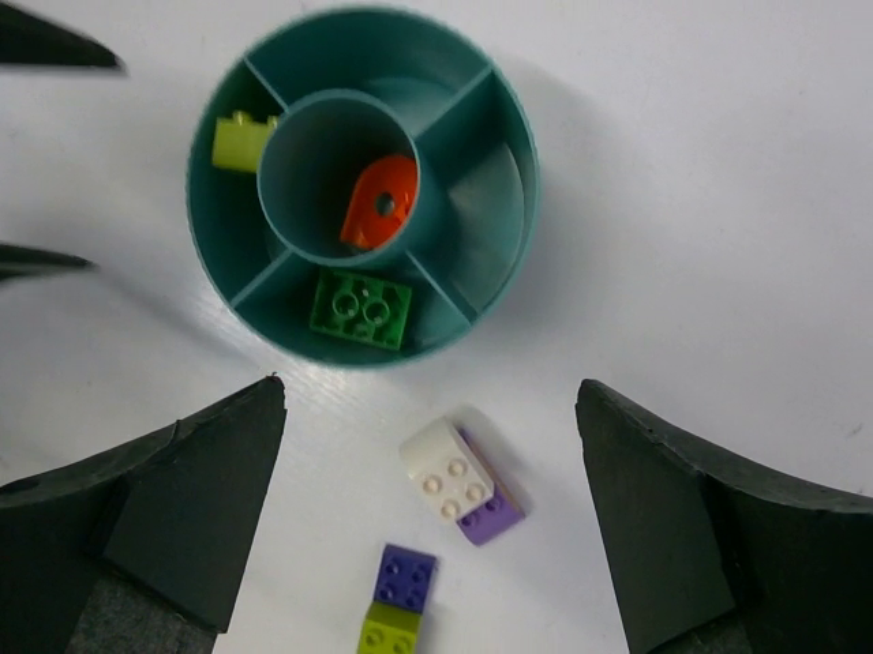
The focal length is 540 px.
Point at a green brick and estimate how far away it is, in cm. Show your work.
Pixel: (356, 307)
Endpoints: (315, 299), (405, 318)
Size in the image = √((405 − 315)² + (318 − 299)²) = 92 px
True size ≈ 4.6 cm
Depth = focal length × true size / size in the image = 540 × 4.6 / 92 = 27.0 cm
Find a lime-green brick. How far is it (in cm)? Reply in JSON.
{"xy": [389, 632], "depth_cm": 30.0}
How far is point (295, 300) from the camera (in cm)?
27.2
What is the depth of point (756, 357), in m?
0.297
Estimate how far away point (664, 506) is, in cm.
8.8
